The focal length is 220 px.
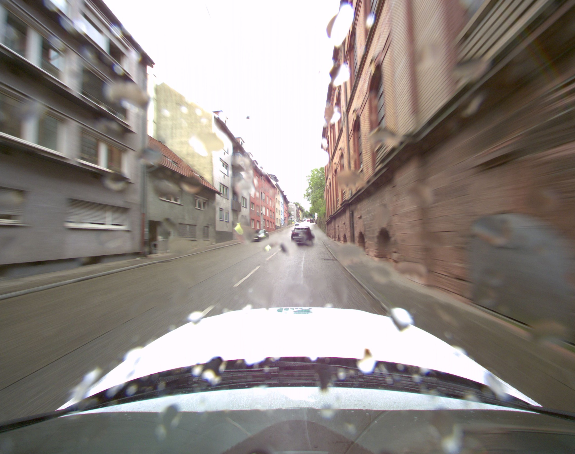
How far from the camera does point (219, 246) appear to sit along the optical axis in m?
18.7

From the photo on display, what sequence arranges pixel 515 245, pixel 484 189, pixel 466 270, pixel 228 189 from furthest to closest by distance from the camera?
1. pixel 228 189
2. pixel 466 270
3. pixel 484 189
4. pixel 515 245

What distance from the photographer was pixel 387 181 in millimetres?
7226

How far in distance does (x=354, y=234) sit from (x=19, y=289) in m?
13.1

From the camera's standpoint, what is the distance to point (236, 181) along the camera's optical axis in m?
28.2

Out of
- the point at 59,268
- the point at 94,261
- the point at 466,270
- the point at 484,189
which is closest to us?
the point at 484,189

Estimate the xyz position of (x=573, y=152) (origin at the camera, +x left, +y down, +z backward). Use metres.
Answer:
(-2.85, -0.73, -2.17)

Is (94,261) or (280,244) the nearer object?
(94,261)

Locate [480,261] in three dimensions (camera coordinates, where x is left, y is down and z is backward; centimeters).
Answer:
(-303, 57, -346)

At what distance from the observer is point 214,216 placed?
21566 millimetres

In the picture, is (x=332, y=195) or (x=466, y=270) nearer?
(x=466, y=270)

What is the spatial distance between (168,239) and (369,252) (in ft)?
43.3

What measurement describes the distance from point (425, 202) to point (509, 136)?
2.16 meters

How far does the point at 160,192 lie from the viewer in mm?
14161

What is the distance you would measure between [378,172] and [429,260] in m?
3.52

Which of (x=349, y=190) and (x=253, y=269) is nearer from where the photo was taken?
(x=253, y=269)

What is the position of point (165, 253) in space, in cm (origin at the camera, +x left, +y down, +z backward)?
(847, 185, -1449)

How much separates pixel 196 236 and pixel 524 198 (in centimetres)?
1903

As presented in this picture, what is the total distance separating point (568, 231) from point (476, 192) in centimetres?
133

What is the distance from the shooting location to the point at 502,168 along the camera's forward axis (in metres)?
2.94

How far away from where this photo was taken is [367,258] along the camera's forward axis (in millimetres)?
9161

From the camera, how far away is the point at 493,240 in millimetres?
3163

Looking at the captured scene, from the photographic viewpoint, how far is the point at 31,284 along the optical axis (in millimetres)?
6379
